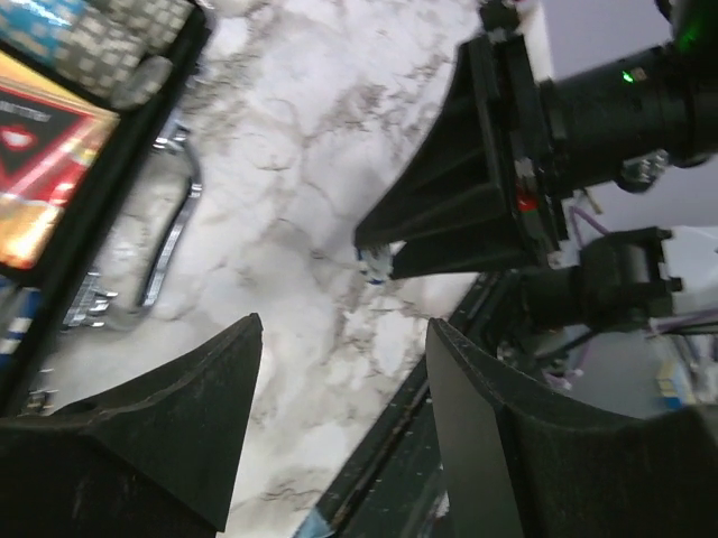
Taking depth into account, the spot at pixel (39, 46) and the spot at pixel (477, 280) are 38 cm apart.
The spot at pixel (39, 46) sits 21 cm from the camera.
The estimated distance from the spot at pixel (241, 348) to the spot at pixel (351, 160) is 28 cm.
